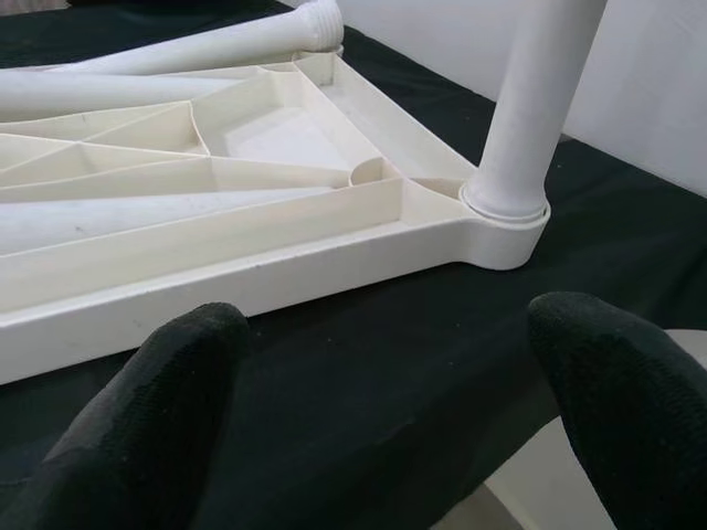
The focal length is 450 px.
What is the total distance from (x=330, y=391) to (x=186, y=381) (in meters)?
0.153

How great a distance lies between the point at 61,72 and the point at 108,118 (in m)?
0.080

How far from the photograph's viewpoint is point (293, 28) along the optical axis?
17.82 inches

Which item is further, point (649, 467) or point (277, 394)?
point (277, 394)

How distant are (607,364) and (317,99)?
390 millimetres

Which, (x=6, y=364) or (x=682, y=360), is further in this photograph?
(x=6, y=364)

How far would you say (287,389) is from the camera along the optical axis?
21.6 centimetres

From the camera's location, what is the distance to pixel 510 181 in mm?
261

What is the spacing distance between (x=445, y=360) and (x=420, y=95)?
0.368 meters

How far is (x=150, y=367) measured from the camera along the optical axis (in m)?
0.070

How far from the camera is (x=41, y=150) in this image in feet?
1.022

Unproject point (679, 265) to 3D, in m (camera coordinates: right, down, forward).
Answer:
(0.232, 0.003, 0.326)

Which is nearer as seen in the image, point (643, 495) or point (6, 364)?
point (643, 495)

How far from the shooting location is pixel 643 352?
70 millimetres

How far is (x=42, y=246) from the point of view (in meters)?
0.233

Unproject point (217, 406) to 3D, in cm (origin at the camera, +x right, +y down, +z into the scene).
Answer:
(-2.5, 2.6, 8.0)

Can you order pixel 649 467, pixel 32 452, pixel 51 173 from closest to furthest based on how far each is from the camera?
pixel 649 467 → pixel 32 452 → pixel 51 173

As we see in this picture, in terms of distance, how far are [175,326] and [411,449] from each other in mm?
162

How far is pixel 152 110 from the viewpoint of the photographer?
14.48 inches

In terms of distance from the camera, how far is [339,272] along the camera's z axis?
0.256 metres

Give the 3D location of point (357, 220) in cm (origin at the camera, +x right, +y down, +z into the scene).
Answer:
(-0.2, -2.9, 30.8)

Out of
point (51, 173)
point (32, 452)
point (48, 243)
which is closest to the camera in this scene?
point (32, 452)
